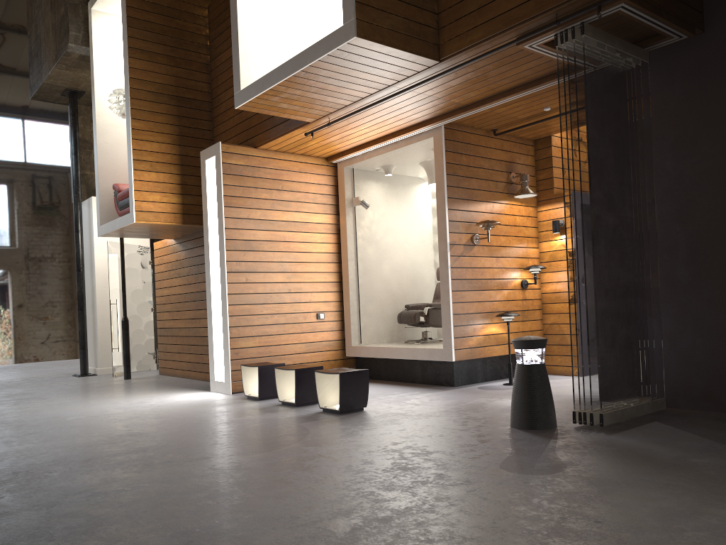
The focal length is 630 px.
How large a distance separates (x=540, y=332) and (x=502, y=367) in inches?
29.3

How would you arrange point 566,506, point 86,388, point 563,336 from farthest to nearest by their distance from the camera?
1. point 86,388
2. point 563,336
3. point 566,506

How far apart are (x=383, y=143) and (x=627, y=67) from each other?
11.0 feet

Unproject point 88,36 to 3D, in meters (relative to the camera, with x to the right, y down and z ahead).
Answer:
(-4.16, -4.05, 9.52)

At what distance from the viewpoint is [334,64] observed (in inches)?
211

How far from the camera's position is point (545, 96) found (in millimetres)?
6453

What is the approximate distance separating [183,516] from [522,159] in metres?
6.50

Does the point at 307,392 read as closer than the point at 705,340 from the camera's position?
No

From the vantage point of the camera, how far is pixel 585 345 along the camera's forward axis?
186 inches

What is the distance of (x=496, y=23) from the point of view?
195 inches

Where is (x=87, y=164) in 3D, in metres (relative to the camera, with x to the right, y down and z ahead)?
(-5.25, -2.64, 11.96)

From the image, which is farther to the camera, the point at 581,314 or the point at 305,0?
the point at 305,0

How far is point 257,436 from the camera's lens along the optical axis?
4.93m

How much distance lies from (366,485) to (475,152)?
5.11 metres

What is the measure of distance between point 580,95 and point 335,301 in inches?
186

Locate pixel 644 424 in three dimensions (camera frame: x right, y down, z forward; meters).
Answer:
(2.11, 0.91, 4.72)

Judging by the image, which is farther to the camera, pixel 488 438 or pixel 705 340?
pixel 705 340

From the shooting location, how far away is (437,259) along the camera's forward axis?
377 inches

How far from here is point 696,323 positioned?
5.18 m

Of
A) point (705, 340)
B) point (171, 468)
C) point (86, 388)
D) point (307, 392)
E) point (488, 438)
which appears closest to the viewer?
point (171, 468)

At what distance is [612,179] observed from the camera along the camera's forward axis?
4.79 m

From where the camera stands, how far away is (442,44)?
540 cm

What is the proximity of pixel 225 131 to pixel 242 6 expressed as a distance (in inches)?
95.5
